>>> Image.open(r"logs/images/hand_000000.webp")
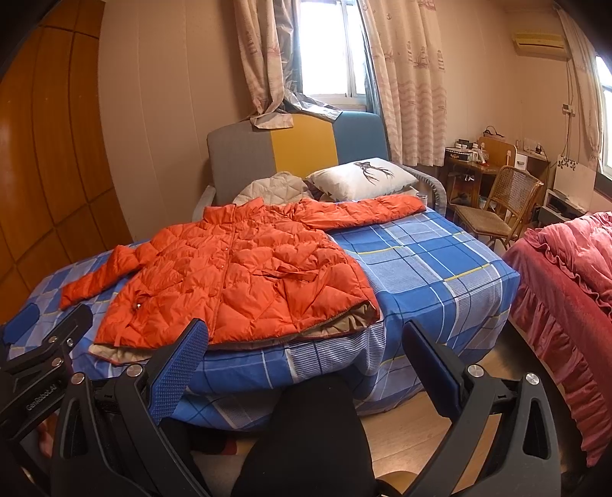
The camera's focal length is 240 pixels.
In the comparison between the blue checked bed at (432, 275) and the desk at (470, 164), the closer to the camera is the blue checked bed.
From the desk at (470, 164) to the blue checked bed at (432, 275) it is 63.6 inches.
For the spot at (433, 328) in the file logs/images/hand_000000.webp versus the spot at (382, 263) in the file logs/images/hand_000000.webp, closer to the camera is the spot at (433, 328) in the file logs/images/hand_000000.webp.
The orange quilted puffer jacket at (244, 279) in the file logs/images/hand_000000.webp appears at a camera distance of 16.6 inches.
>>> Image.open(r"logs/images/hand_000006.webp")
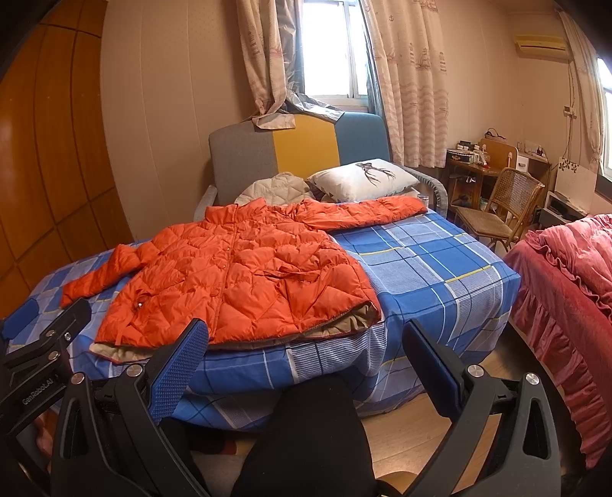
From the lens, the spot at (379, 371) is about 14.7 inches away.
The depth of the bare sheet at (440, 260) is 19.3 inches.
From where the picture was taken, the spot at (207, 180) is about 61.4 inches away.
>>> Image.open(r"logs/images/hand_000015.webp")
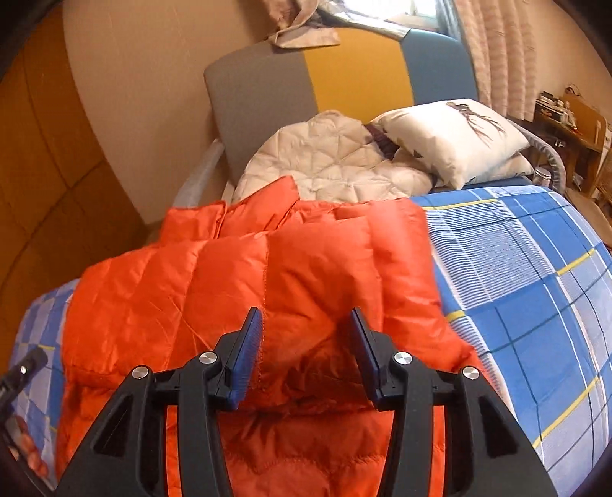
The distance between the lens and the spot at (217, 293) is 7.1 inches.
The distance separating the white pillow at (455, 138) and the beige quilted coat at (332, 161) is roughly 14.4 inches.
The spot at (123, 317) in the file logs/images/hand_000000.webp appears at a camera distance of 13.2 inches.
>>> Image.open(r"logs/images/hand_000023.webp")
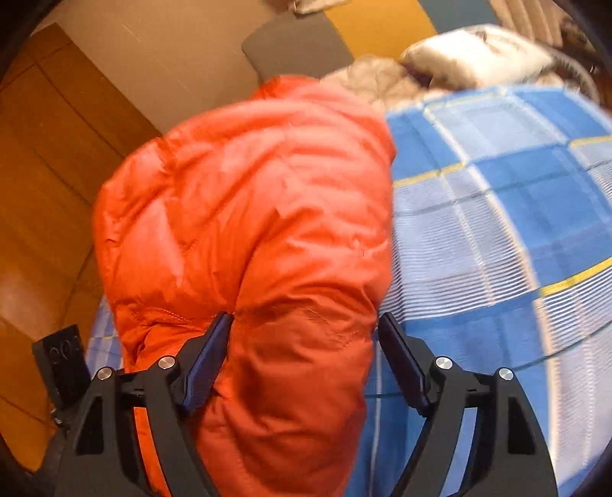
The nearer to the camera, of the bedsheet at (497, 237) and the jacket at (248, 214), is the jacket.
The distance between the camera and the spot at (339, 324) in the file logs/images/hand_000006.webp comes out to 13.2 inches.
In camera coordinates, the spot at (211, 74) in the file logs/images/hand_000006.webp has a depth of 45.5 inches.
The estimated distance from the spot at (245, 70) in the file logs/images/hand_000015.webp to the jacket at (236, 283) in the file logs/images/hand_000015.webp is 33.4 inches.
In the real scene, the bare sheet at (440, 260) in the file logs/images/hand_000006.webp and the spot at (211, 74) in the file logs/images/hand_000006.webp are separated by 67.9 inches, point to point.
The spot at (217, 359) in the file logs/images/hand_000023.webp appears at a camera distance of 3.5 inches.
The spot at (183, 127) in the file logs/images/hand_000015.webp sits 39.5 inches from the camera.
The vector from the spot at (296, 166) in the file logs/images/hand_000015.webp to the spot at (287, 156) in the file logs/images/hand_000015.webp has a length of 1.5 inches.
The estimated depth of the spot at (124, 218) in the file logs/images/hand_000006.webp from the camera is 58.8 inches.
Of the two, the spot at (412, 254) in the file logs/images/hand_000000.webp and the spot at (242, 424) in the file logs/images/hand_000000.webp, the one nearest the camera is the spot at (242, 424) in the file logs/images/hand_000000.webp.
